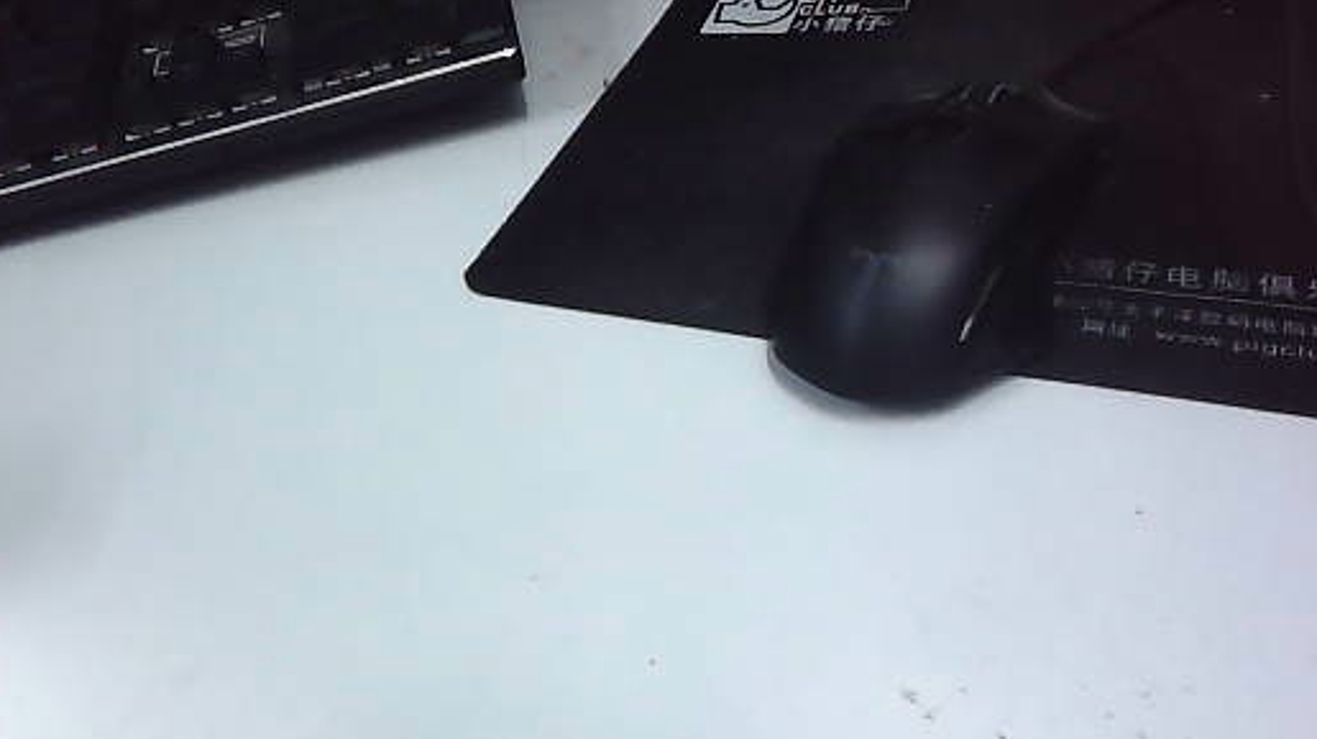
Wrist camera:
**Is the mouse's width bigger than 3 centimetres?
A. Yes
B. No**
A.

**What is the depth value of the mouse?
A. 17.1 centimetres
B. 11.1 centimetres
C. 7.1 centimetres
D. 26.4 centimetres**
D.

